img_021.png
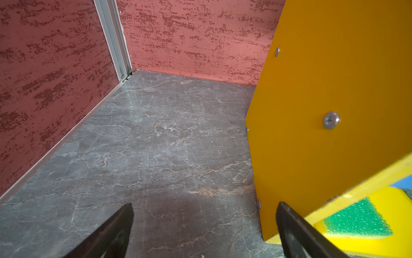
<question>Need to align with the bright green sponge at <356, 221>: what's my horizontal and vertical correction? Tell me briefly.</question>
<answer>Go 166 mm right and 68 mm down.</answer>
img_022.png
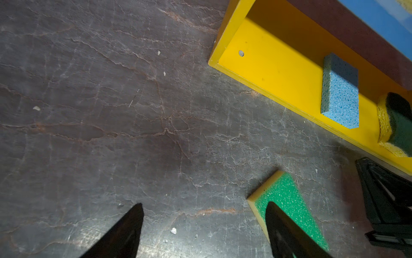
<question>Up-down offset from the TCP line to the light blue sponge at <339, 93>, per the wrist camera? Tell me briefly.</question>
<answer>That's 21 mm up, gripper frame.</answer>
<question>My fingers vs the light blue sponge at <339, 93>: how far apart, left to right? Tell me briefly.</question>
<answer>I'd say 243 mm right.</answer>
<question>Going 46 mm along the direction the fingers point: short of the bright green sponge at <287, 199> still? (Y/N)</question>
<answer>Y</answer>
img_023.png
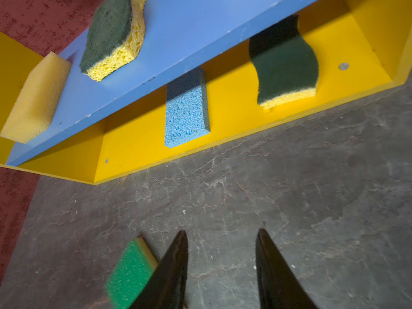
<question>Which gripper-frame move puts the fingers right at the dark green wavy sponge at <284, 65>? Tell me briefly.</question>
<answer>The dark green wavy sponge at <284, 65> is 75 mm right, 52 mm up and 175 mm forward.</answer>
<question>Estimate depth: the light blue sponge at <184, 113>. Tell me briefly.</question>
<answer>Looks like 302 mm.</answer>
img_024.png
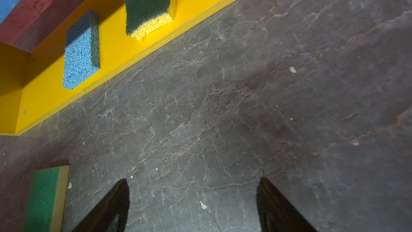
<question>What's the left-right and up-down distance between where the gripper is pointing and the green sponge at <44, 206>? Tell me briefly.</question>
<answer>Move the gripper 209 mm left and 161 mm down.</answer>
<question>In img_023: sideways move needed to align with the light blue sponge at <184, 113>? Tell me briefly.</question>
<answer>Close to 55 mm left.</answer>
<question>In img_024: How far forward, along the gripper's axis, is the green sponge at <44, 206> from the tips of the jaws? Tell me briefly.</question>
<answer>Roughly 90 mm ahead of the tips.</answer>
